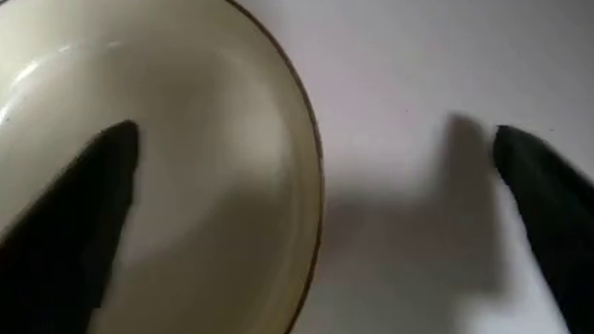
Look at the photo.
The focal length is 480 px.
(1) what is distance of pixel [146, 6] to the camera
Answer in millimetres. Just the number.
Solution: 177
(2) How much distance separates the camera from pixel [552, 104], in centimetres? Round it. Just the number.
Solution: 15
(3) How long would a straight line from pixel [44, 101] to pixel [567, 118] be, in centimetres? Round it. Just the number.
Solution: 19
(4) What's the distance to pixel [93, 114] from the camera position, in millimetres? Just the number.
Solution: 185
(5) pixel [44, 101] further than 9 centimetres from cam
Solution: yes
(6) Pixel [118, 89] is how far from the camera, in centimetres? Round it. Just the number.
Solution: 18
